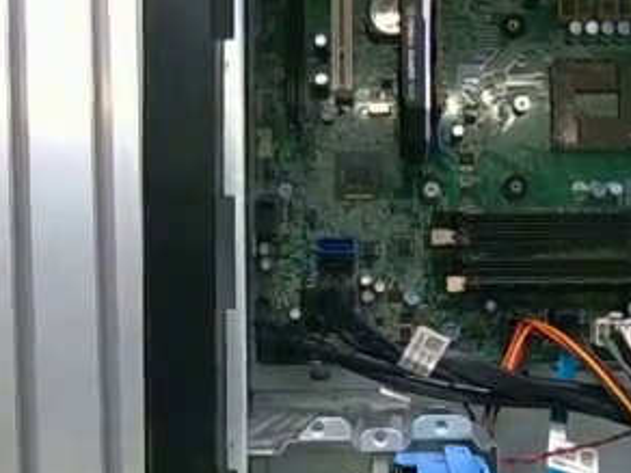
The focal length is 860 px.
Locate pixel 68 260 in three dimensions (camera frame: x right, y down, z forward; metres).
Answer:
(-0.118, 0.012, 0.430)

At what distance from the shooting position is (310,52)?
1.330 feet

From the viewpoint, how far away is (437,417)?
250 millimetres

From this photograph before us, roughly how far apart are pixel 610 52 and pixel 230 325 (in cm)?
25.0

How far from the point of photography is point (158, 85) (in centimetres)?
24.7

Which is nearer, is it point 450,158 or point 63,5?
point 450,158

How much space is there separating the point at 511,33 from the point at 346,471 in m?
0.221

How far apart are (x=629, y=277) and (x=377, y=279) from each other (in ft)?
0.374

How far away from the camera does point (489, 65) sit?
0.403 meters

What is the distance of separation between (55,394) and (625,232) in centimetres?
28.0

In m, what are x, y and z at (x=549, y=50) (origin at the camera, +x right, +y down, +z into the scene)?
(0.110, -0.087, 0.401)

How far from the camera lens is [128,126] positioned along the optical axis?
437 millimetres

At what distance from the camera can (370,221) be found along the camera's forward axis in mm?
398

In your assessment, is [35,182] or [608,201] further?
[35,182]

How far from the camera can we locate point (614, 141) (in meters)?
0.391

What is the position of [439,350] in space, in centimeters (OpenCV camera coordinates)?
(4.7, 4.3, 31.8)

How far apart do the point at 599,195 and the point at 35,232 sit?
0.269m

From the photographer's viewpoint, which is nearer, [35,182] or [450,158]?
[450,158]

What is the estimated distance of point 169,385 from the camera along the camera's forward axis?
9.36 inches

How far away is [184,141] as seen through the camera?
245 mm

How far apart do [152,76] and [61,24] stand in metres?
0.220
